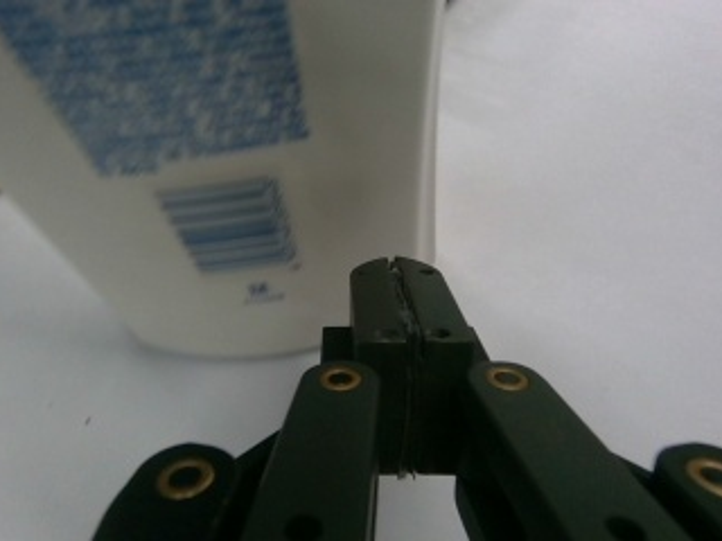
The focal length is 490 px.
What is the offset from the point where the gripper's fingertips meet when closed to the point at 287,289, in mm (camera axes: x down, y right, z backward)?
(-2, -23, -2)

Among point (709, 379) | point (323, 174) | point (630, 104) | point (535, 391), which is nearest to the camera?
point (535, 391)

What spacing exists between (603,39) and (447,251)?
0.138 meters

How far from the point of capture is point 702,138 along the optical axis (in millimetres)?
190

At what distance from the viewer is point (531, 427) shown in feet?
0.202

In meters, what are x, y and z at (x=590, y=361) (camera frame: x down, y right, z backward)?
(0.027, 0.068, -0.147)

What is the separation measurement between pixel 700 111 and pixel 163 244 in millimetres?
208

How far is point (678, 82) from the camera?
20.7cm

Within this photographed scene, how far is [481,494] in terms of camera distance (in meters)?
0.070

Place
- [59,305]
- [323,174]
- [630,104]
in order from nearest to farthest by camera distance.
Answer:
[323,174]
[59,305]
[630,104]

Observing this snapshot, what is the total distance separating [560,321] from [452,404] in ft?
0.298

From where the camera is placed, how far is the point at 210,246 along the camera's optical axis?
112 millimetres

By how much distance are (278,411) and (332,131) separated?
0.284 ft

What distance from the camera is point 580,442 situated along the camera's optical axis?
0.059 meters

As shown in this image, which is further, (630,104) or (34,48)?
(630,104)

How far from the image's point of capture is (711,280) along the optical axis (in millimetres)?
159

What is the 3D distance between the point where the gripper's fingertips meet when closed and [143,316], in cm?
7.1

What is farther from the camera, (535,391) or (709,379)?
(709,379)

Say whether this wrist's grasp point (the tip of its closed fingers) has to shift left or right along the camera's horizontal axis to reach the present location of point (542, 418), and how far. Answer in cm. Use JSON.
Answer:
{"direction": "right", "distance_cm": 1.7}

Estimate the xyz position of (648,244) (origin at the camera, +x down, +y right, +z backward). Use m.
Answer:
(-0.009, 0.097, -0.167)

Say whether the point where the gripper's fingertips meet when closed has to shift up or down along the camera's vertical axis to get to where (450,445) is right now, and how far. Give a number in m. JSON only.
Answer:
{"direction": "down", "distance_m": 0.021}

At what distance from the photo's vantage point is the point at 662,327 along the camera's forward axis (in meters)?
0.151

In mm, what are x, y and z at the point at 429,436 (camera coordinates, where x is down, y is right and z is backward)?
(26, 11, -78)

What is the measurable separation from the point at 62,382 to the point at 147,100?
11.0cm

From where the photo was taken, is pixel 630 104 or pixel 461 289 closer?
pixel 461 289

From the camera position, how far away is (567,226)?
0.172 metres

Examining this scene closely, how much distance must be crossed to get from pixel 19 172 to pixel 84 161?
1.3 cm
